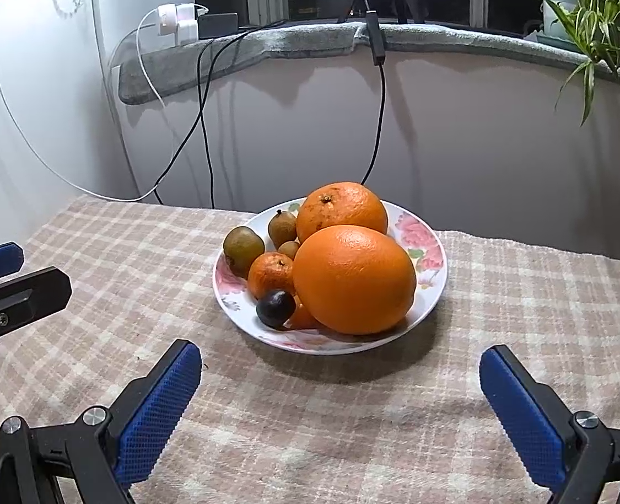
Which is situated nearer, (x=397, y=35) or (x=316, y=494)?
(x=316, y=494)

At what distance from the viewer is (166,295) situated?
28.2cm

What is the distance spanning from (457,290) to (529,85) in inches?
10.95

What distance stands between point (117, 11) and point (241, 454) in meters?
0.701

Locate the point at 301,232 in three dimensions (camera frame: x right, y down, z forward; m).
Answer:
(-0.007, -0.015, 0.268)

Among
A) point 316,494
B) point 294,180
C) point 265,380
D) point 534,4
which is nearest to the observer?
point 316,494

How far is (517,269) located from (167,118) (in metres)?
0.546

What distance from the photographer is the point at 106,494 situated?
0.141 feet

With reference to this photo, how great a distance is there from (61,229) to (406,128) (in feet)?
1.669

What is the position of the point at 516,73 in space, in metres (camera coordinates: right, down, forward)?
(0.241, -0.214, 0.306)

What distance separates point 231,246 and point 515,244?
10.45 inches

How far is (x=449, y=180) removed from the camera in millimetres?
427

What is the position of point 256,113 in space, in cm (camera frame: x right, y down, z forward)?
(-7.9, -19.8, 45.6)

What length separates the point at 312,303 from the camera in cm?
19.7

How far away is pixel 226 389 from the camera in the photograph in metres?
0.207

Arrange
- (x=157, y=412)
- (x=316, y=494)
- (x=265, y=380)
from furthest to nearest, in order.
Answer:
(x=265, y=380) > (x=316, y=494) > (x=157, y=412)

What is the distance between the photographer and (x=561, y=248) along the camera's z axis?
42.0 cm

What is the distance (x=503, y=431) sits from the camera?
157 mm

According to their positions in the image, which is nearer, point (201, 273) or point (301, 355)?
point (301, 355)

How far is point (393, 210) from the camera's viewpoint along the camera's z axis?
29.6 centimetres

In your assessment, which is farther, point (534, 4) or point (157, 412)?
point (534, 4)

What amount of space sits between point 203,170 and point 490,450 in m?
0.551

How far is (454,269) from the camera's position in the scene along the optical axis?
27.3cm
